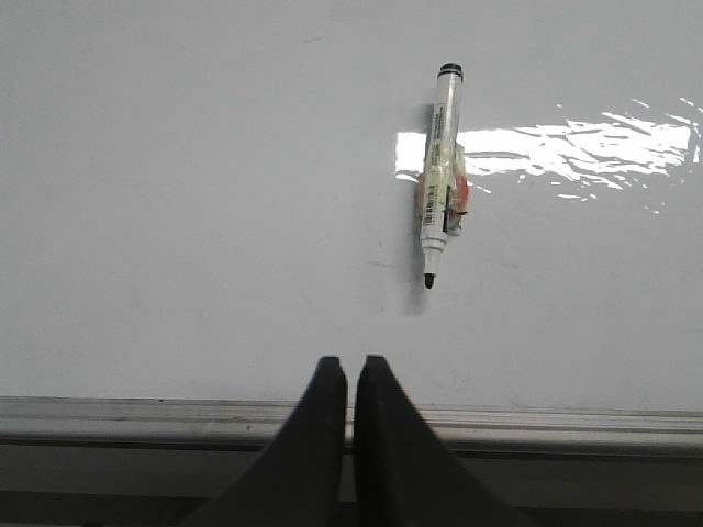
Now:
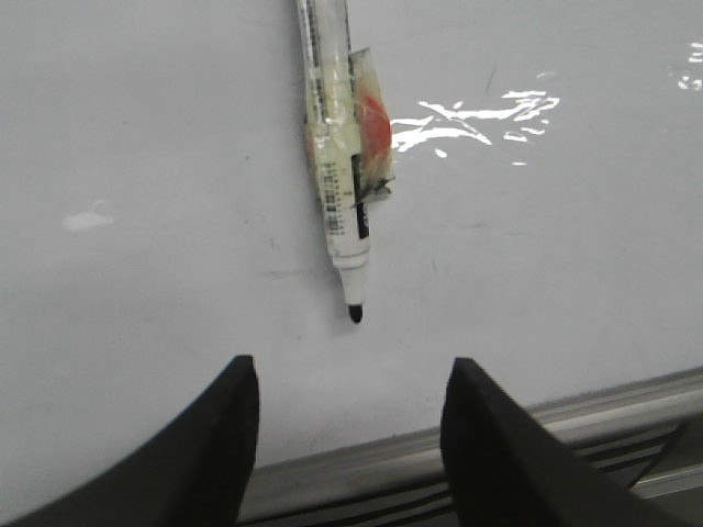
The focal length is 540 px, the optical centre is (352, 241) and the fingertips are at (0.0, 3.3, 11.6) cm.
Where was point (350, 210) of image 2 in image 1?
[441, 212]
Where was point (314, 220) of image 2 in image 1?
[411, 236]
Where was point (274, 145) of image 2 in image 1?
[396, 191]
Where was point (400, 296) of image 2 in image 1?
[455, 299]
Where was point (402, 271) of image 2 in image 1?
[460, 283]
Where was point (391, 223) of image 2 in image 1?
[458, 251]
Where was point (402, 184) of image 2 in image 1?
[468, 230]
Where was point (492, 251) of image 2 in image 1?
[522, 285]
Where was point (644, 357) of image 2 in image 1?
[627, 387]
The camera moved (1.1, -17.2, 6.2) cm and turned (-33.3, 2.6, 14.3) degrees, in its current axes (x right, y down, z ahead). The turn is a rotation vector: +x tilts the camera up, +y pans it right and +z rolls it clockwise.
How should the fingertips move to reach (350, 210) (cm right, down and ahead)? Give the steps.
Same point in image 1: (441, 212)
Lens distortion: small
Corrected for the turn = (441, 212) rotated by (33.3, -2.6, -14.3) degrees = (376, -178)
Parallax in y = -178 − 210 = -388 px
Pixels from centre = -178 − 241 = -419 px
Depth = (focal length × move down − pixels from centre × move ahead) / parallax = (540 × (-17.2) − (-419) × 6.2) / (-388) = (-9288 − (-2597.8)) / (-388) = -6690.2 / (-388) = 17.2 cm
Right of the camera = (x − centre x) × depth / focal length = (350 − 352) × 17.2 / 540 = -0.1 cm
Down from the camera = (y − centre y) × depth / focal length = (210 − 241) × 17.2 / 540 = -1.0 cm
From the fingertips = (right, down, depth) − fingertips = (-0.1, -1.0, 17.2) − (0.0, 3.3, 11.6) = (-0.1, -4.3, 5.6) cm
Between the fingers? no
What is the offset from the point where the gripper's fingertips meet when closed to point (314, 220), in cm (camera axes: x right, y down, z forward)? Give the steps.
Same point in image 1: (411, 236)
Lens distortion: small
Corrected for the turn = (411, 236) rotated by (33.3, -2.6, -14.3) degrees = (346, -132)
Parallax in y = -132 − 220 = -352 px
Pixels from centre = -132 − 241 = -373 px
Depth = (focal length × move down − pixels from centre × move ahead) / parallax = (540 × (-17.2) − (-373) × 6.2) / (-352) = (-9288 − (-2312.6)) / (-352) = -6975.4 / (-352) = 19.8 cm
Right of the camera = (x − centre x) × depth / focal length = (314 − 352) × 19.8 / 540 = -1.4 cm
Down from the camera = (y − centre y) × depth / focal length = (220 − 241) × 19.8 / 540 = -0.8 cm
From the fingertips = (right, down, depth) − fingertips = (-1.4, -0.8, 19.8) − (0.0, 3.3, 11.6) = (-1.4, -4.1, 8.2) cm
Between the fingers? no
